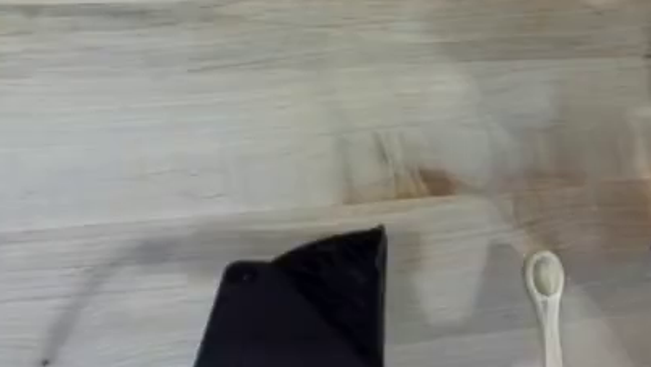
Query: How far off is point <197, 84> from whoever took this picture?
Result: 0.383 m
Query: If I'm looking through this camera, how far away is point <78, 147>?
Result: 0.371 m
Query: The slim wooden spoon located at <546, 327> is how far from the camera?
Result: 0.373 m
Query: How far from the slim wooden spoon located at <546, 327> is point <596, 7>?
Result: 0.236 m
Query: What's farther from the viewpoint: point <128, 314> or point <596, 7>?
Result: point <596, 7>
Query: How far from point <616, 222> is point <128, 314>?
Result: 0.323 m
